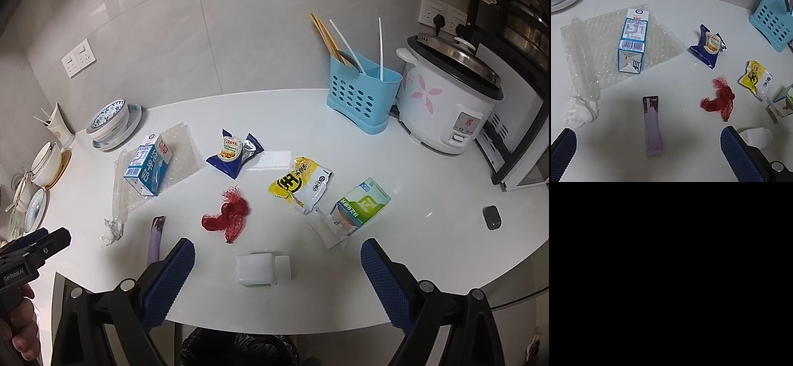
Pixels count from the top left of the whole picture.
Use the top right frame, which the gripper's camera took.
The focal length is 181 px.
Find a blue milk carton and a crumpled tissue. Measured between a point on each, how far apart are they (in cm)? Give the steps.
Blue milk carton: at (634, 41), depth ≈ 28.8 cm
Crumpled tissue: at (580, 110), depth ≈ 28.7 cm
Offset across the image ≈ 14.6 cm
Depth offset = 28.8 - 28.7 = 0.1 cm
Straight-line distance = √(offset across the image² + depth offset²) = √(14.6² + 0.1²) = 14.6 cm
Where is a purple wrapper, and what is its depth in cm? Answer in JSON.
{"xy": [652, 126], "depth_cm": 29.2}
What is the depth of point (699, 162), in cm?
27.3
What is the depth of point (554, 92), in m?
0.30
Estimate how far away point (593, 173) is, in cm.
24.1
